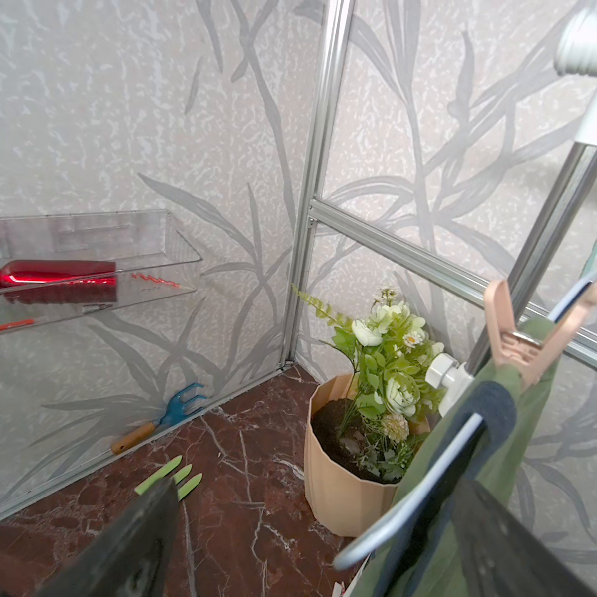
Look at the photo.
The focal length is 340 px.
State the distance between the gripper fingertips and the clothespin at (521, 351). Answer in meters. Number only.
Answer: 0.104
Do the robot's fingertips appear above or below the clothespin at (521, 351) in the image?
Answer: below
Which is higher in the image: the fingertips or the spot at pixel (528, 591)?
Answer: the fingertips
